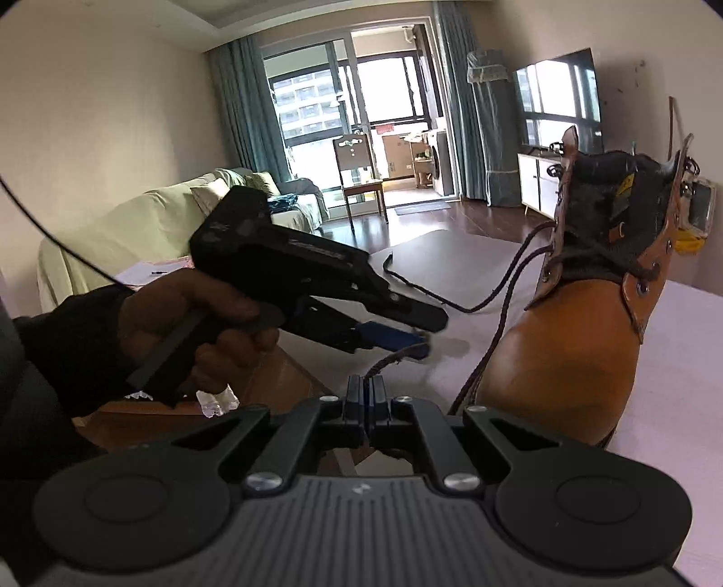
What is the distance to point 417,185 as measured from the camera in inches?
200.33

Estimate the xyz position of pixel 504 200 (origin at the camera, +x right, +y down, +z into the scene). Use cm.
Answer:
(155.3, -117.1, 330.1)

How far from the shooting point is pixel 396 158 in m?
5.02

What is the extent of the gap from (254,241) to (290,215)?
8.584 feet

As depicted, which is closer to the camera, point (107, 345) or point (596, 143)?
point (107, 345)

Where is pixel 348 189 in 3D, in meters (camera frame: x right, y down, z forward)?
(-0.149, -1.265, 3.427)

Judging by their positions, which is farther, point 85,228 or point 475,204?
point 475,204

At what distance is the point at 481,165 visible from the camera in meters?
3.45

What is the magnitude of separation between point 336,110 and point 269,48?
1.20 metres

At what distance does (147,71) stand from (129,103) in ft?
1.65

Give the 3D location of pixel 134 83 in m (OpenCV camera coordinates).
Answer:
(-1.957, -1.933, 1.883)

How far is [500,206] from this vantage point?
3.36 meters

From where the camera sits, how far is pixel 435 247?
1.808 feet

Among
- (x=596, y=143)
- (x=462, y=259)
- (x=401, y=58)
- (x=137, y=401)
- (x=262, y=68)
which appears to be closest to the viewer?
(x=462, y=259)

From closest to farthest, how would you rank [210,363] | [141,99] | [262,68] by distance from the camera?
[210,363]
[141,99]
[262,68]

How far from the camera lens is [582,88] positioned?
1.53 meters

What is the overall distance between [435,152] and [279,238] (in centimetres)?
453.9

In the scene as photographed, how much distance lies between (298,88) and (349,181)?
1480 millimetres

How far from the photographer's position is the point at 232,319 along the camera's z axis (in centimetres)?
21.4

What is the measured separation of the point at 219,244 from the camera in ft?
0.67

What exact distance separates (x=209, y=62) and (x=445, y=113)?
3003 millimetres

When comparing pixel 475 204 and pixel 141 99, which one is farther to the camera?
pixel 475 204

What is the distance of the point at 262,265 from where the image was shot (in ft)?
0.69
